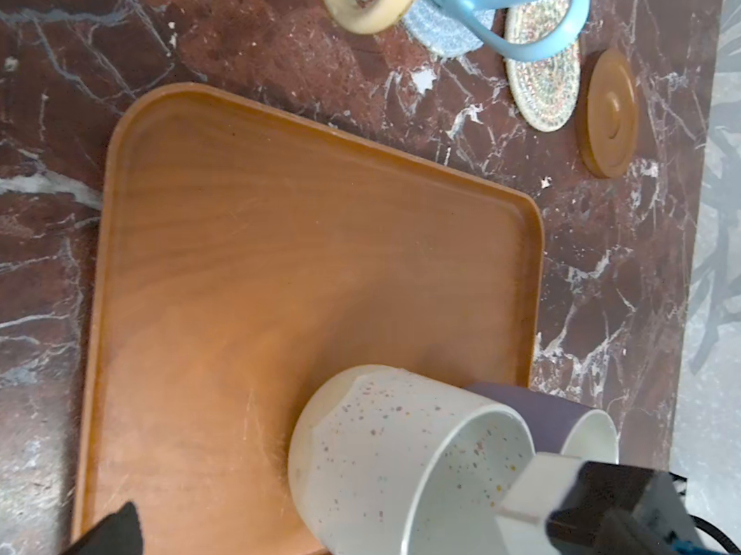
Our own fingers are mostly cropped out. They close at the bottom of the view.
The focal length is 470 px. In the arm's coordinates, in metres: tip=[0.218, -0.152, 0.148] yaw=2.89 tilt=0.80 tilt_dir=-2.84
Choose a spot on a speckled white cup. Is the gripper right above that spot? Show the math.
Speckled white cup: pixel (372, 469)
Spot straight below the gripper: (145, 380)
Gap right in the image ≈ 0.070 m
Gap up in the image ≈ -0.037 m
Image right, in the arm's axes = (cos(yaw), sin(yaw)) = (cos(2.89), sin(2.89)) = (-0.969, 0.249)
Image up, in the arm's axes = (-sin(yaw), cos(yaw)) = (-0.249, -0.969)
Move = gap right × image right + gap up × image up = 0.070 × (-0.969, 0.249) + (-0.037) × (-0.249, -0.969) = (-0.059, 0.053) m
New position = tip + move = (0.218, -0.152) + (-0.059, 0.053) = (0.159, -0.099) m
Distance to move = √((-0.059)² + 0.053²) = 0.079 m
Lined up (within 0.02 m)? 0.079 ≥ 0.02, so no
